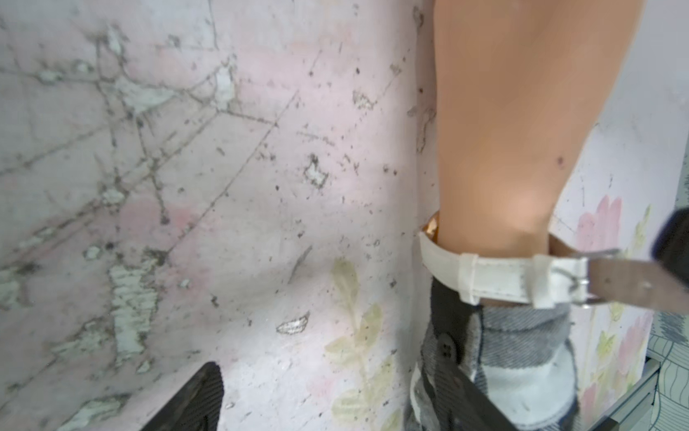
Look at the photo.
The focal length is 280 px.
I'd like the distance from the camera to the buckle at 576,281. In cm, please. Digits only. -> 9.2
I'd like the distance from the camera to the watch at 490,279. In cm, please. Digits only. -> 10.2
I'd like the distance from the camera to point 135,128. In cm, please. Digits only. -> 8.4
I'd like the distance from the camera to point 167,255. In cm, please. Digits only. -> 9.2
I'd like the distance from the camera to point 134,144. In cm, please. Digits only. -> 8.4
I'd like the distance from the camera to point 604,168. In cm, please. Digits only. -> 27.9
